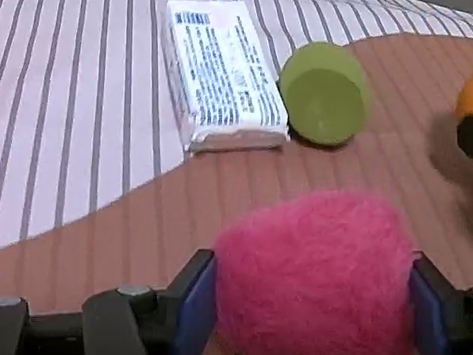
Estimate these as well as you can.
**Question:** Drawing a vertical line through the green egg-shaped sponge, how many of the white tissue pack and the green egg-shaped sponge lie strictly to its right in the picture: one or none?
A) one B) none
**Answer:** B

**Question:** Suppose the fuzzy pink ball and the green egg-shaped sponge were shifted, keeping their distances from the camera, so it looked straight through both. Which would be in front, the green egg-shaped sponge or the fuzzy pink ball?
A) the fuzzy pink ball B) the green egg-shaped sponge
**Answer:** A

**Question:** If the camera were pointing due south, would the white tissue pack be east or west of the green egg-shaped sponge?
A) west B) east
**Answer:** B

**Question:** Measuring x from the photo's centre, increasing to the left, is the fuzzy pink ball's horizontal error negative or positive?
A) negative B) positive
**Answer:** A

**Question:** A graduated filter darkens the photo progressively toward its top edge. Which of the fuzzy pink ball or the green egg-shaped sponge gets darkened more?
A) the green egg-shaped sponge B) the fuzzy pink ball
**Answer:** A

